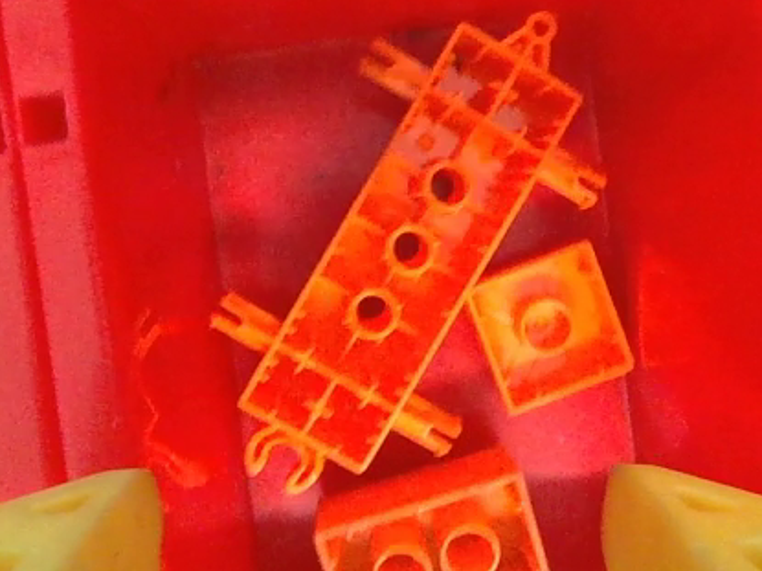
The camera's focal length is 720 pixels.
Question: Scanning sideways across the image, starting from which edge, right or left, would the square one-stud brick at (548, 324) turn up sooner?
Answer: Right

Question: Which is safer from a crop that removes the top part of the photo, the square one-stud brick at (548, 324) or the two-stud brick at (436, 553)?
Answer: The two-stud brick

